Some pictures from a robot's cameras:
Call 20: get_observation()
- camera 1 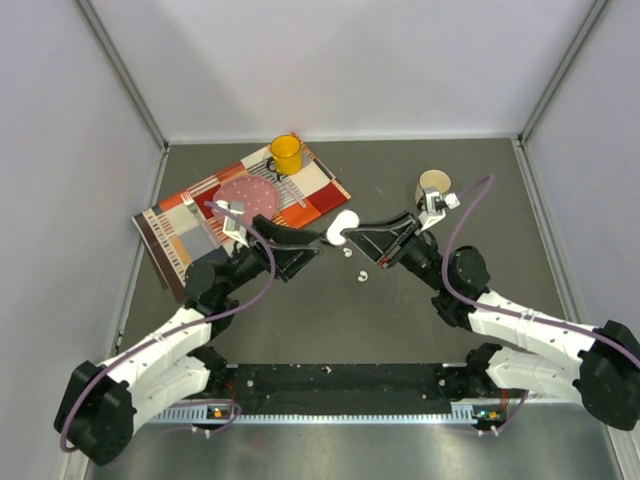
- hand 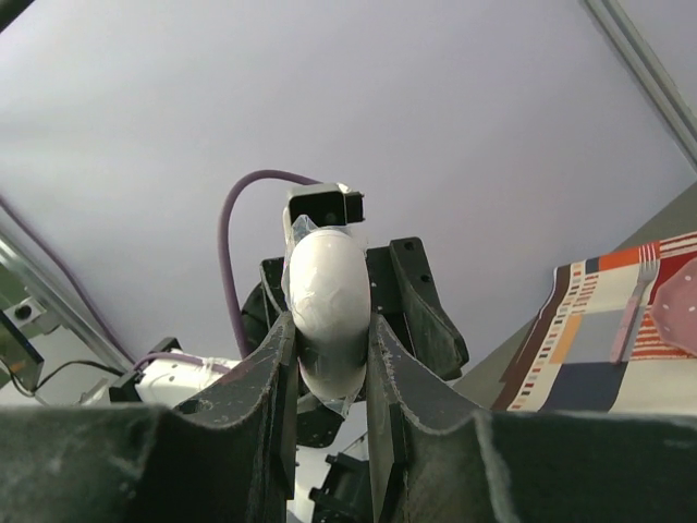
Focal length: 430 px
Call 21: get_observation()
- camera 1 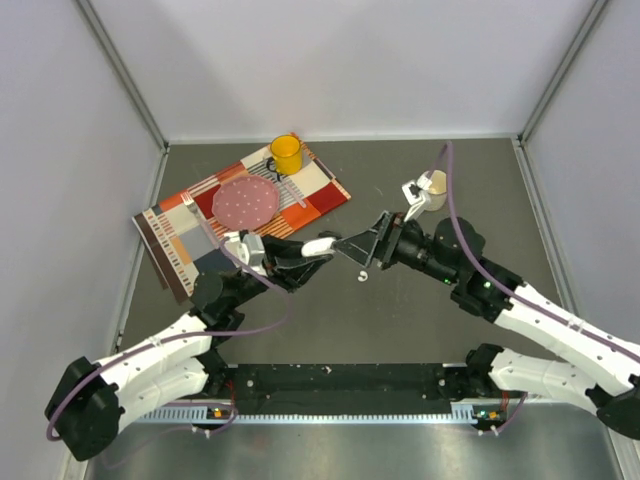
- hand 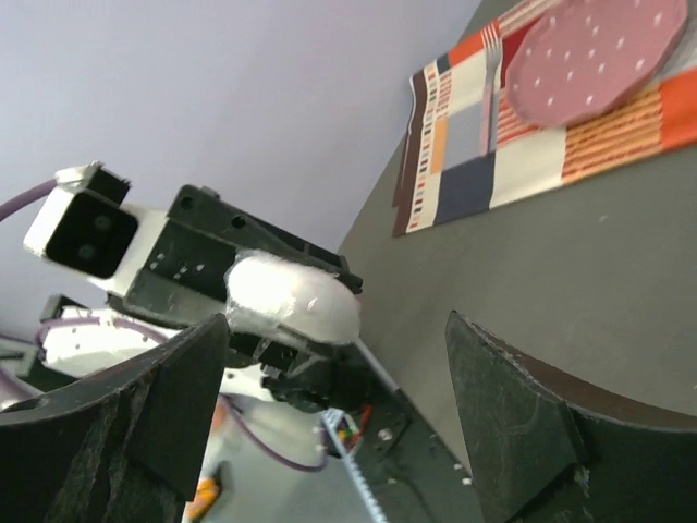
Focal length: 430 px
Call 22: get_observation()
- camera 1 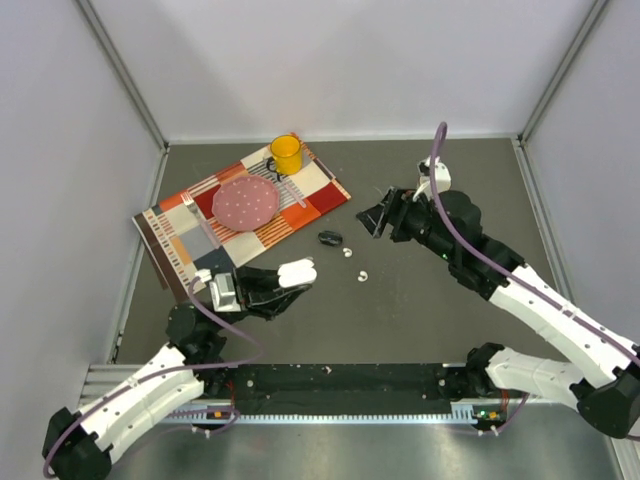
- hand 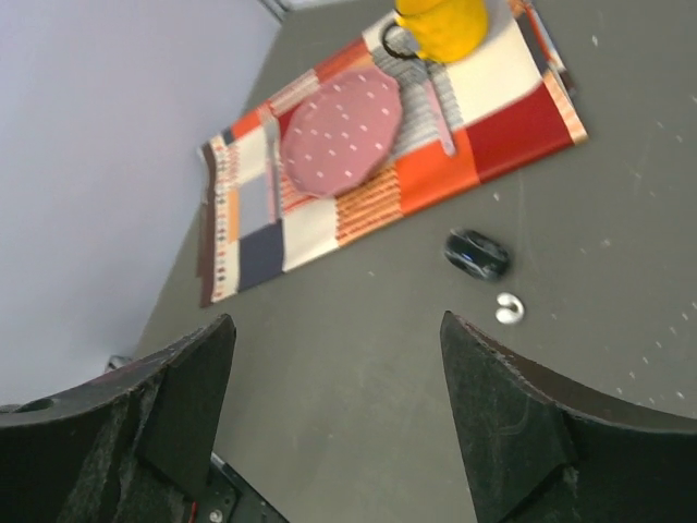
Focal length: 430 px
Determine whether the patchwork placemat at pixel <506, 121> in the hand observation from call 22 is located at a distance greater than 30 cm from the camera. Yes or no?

yes

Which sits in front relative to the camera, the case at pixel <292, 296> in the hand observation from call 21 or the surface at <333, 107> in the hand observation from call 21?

the case at pixel <292, 296> in the hand observation from call 21

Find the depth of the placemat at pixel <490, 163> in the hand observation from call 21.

55.7 cm

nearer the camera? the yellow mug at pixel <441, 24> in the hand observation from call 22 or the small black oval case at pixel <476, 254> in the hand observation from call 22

the small black oval case

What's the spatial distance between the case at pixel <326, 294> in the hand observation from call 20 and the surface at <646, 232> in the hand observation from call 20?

77.3 cm

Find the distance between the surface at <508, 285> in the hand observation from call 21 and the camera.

47.2 cm

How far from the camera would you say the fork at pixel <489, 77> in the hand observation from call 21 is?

61.7 cm

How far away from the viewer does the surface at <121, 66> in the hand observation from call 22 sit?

66.4 cm

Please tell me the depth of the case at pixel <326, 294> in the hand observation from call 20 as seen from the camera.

11.8 cm

